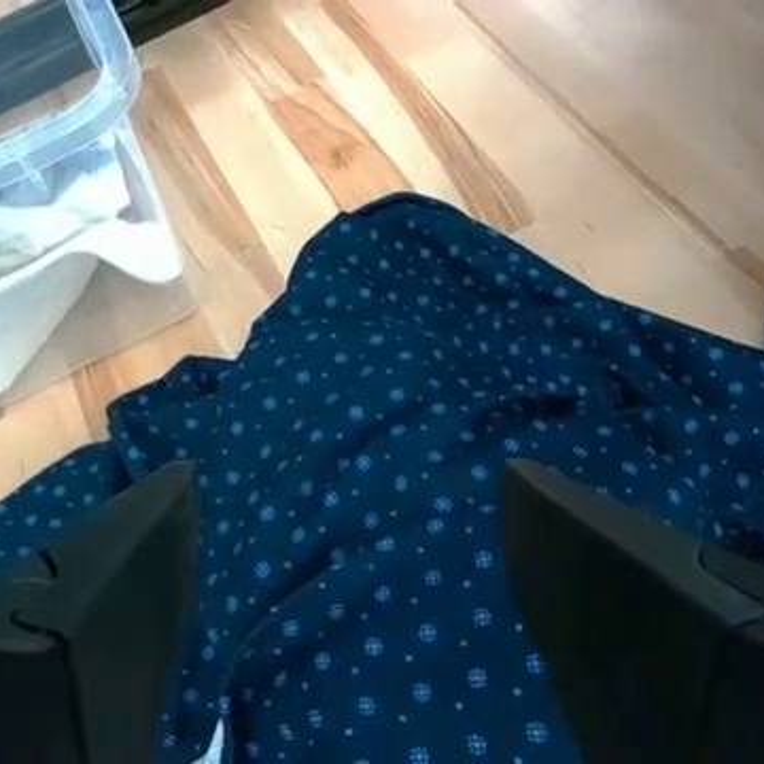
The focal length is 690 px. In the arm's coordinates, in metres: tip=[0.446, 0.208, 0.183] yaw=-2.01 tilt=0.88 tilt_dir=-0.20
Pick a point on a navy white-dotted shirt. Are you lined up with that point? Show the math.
Navy white-dotted shirt: at (472, 533)
Spot straight below the gripper: (429, 603)
Offset right in the picture ≈ 0.014 m
Offset up in the picture ≈ 0.020 m
Picture right, in the arm's axes = (cos(yaw), sin(yaw)) = (cos(-2.01), sin(-2.01)) = (-0.425, -0.905)
Picture up, in the arm's axes = (-sin(yaw), cos(yaw)) = (0.905, -0.425)
Move = offset right * picture right + offset up * picture up = 0.014 * (-0.425, -0.905) + 0.020 * (0.905, -0.425) = (0.012, -0.021) m
New position = tip + move = (0.446, 0.208) + (0.012, -0.021) = (0.458, 0.187) m
Distance to move = sqrt(0.012^2 + (-0.021)^2) = 0.024 m
Lined up (within 0.02 m)? 0.024 >= 0.02, so no
